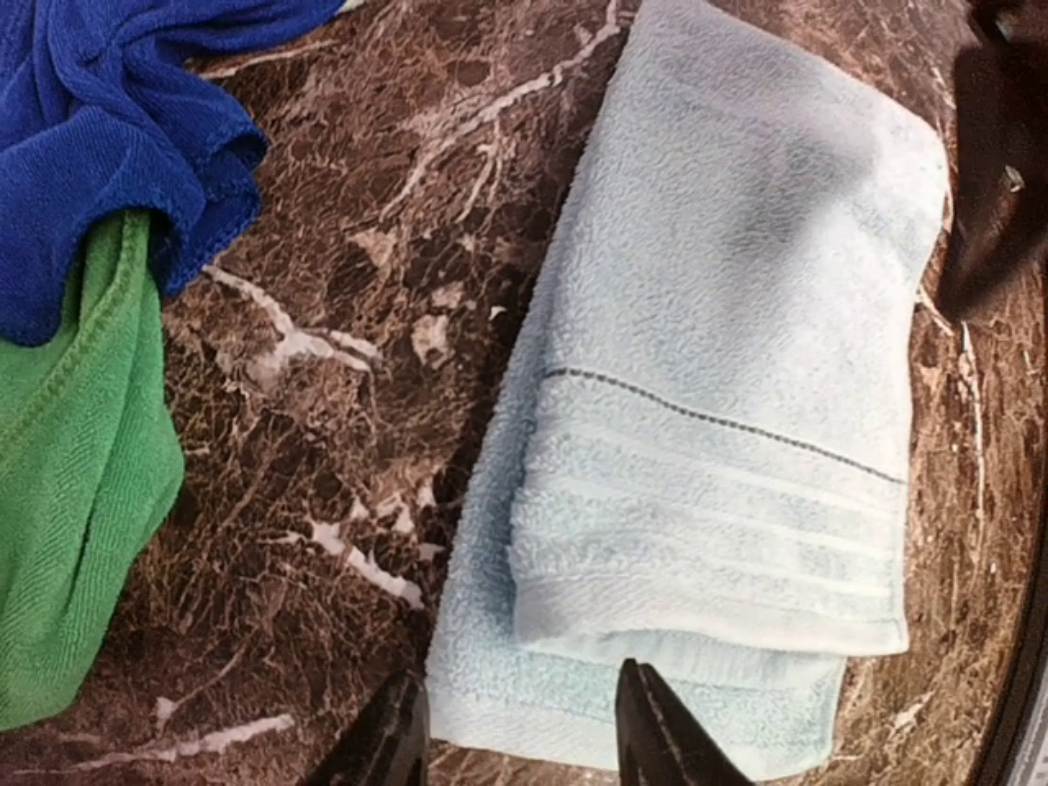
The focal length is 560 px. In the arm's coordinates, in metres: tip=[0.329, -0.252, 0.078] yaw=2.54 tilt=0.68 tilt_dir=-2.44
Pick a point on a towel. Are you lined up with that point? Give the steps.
Towel: pixel (685, 498)
Spot straight below the gripper: (487, 645)
Gap right in the image ≈ 0.060 m
Gap up in the image ≈ 0.036 m
Image right, in the arm's axes = (cos(yaw), sin(yaw)) = (cos(2.54), sin(2.54)) = (-0.824, 0.566)
Image up, in the arm's axes = (-sin(yaw), cos(yaw)) = (-0.566, -0.824)
Move = gap right × image right + gap up × image up = 0.060 × (-0.824, 0.566) + 0.036 × (-0.566, -0.824) = (-0.070, 0.004) m
Goal = tip + move = (0.329, -0.252) + (-0.070, 0.004) = (0.259, -0.248) m
Length of the move = √((-0.070)² + 0.004²) = 0.070 m
Lined up (within 0.02 m)? 0.070 ≥ 0.02, so no
